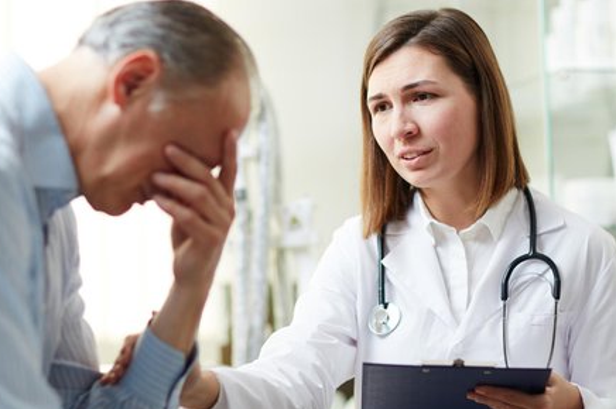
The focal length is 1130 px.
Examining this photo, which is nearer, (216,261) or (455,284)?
(216,261)

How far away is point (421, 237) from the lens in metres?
2.03

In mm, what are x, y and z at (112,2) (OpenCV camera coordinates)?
(-568, -589, 3317)

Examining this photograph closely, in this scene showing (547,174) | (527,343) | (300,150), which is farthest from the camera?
(300,150)

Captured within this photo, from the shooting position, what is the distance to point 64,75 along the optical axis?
47.4 inches

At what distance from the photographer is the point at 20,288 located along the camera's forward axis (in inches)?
41.6

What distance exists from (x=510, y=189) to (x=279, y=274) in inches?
49.3

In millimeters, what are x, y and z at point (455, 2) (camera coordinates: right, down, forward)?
(449, -616, 3444)

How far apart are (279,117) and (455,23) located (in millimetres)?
1621

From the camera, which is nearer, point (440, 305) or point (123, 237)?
point (440, 305)

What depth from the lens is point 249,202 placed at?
10.4 feet

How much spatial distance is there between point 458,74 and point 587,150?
116cm

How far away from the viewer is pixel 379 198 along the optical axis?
2084 mm

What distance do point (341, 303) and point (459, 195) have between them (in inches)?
11.5

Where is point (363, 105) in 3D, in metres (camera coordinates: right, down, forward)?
(0.10, -0.18, 2.10)

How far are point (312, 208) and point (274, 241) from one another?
5.9 inches

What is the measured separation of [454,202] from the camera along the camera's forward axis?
204 cm

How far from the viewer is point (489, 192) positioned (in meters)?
1.99

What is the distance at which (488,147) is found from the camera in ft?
6.59

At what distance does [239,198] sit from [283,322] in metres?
0.36

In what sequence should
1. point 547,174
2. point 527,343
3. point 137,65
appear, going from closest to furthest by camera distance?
point 137,65 → point 527,343 → point 547,174

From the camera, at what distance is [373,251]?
2048 millimetres

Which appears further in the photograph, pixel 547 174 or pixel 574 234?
pixel 547 174
